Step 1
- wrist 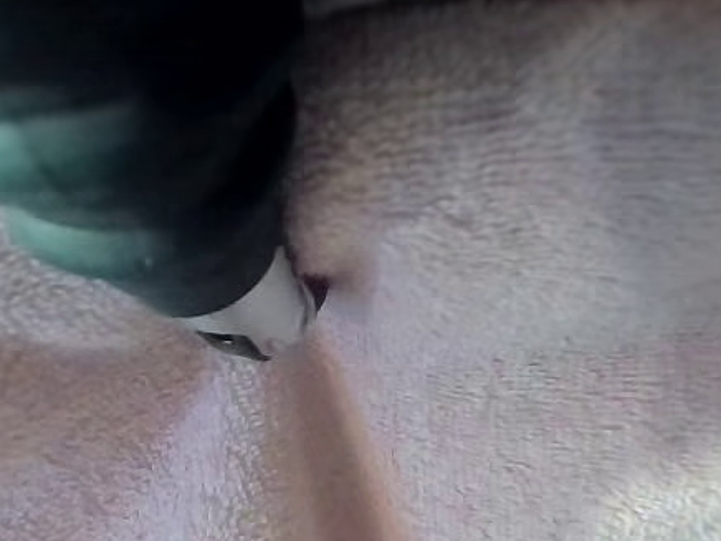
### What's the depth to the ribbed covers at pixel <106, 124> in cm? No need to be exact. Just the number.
6

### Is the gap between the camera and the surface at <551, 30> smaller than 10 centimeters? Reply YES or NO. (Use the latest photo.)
NO

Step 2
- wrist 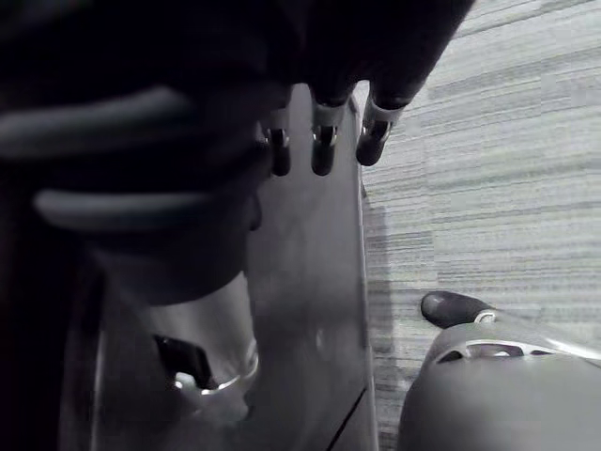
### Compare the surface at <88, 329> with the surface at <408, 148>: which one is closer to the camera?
surface at <88, 329>

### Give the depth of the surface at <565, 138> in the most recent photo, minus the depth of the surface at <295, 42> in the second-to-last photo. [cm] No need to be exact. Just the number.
44

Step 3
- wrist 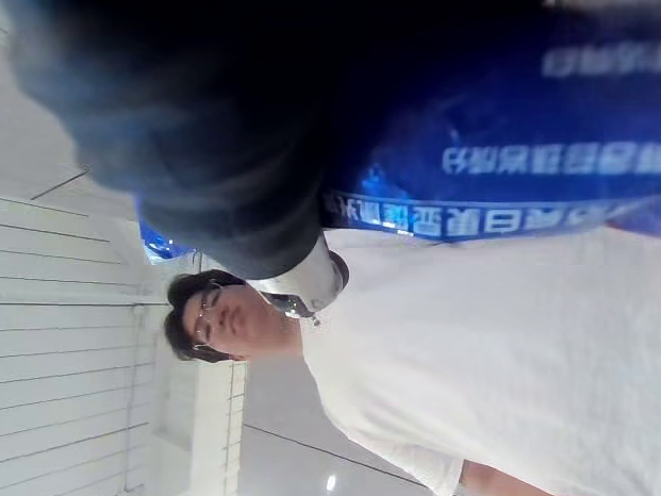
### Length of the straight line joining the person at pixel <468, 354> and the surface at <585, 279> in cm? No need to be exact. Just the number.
15

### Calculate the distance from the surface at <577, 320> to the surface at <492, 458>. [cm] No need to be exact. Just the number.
20

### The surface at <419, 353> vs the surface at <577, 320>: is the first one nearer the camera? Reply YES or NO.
NO

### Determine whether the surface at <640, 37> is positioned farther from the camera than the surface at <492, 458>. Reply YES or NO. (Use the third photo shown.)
NO

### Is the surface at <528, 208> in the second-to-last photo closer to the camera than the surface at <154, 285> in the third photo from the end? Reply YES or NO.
NO

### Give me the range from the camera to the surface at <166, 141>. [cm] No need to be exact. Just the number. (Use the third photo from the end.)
6

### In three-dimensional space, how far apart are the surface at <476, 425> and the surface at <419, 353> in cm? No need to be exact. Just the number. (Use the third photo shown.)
10

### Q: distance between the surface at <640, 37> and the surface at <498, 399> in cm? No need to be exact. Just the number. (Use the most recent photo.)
38

